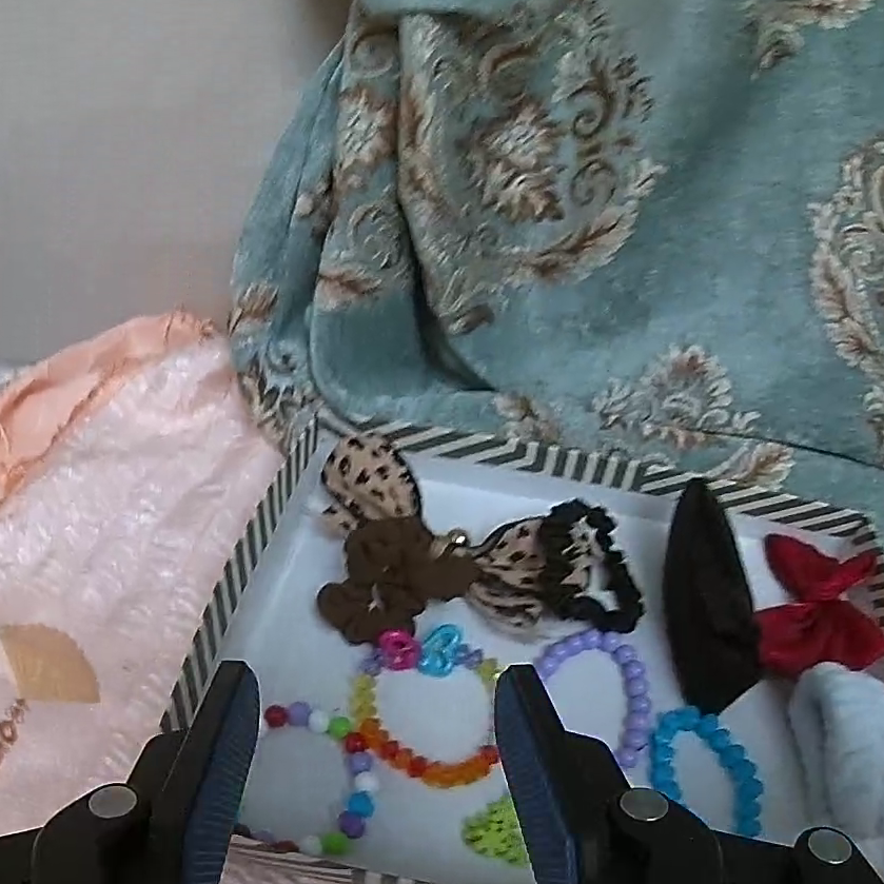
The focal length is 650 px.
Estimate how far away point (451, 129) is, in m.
0.31
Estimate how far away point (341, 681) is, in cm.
27.1
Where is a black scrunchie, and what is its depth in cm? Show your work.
Pixel: (566, 602)
Opposite edges: (557, 506), (604, 630)
Apparent size = √((604 - 557)² + (630 - 506)²) = 133 px
True size ≈ 6.2 cm
Depth = focal length × true size / apparent size = 650 × 6.2 / 133 = 30.3 cm
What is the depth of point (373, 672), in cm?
26.8
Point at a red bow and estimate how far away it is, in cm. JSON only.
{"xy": [817, 630], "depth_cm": 26.3}
